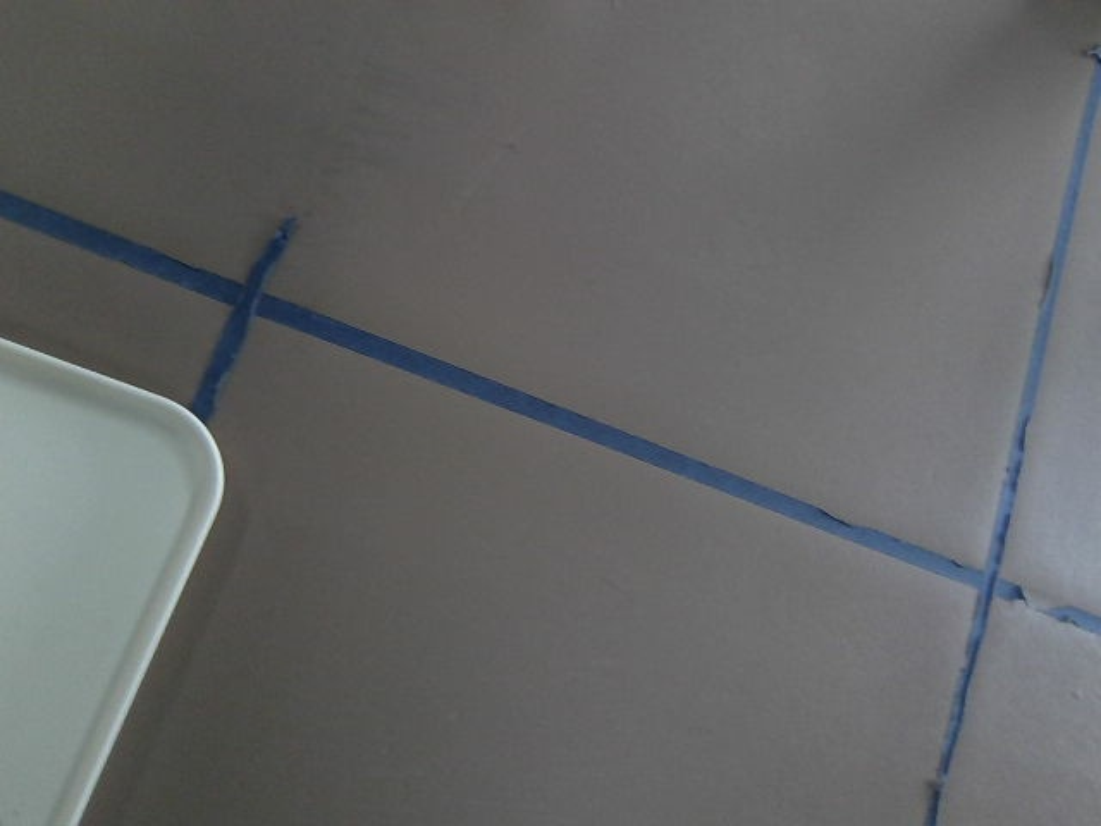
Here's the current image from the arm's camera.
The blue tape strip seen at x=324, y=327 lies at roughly 33.5 centimeters from the camera.
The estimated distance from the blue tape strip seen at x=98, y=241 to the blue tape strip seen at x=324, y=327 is 9.0 centimeters.
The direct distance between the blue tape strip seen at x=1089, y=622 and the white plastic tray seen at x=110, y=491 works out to 50.4 centimeters.
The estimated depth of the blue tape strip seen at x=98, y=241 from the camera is 31.1 centimeters.
